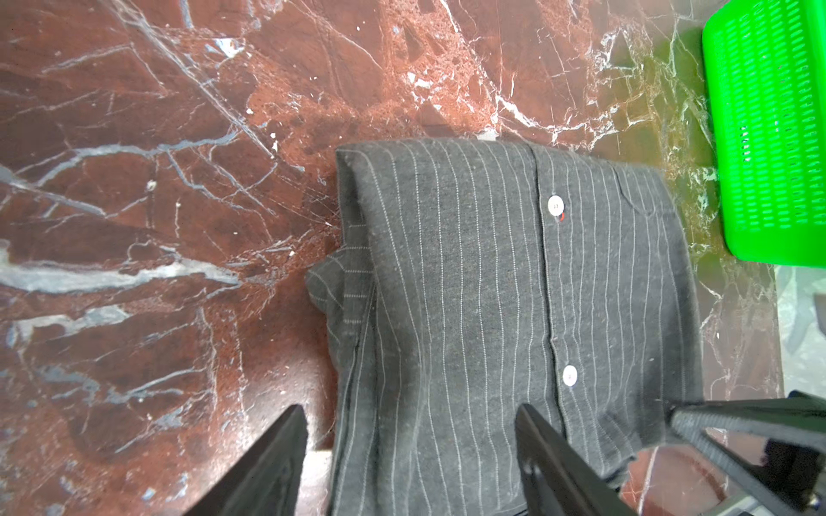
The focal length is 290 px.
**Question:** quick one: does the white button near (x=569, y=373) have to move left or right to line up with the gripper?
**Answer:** Left

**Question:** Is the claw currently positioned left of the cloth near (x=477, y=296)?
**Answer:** Yes

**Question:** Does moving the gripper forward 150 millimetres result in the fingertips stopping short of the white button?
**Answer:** No

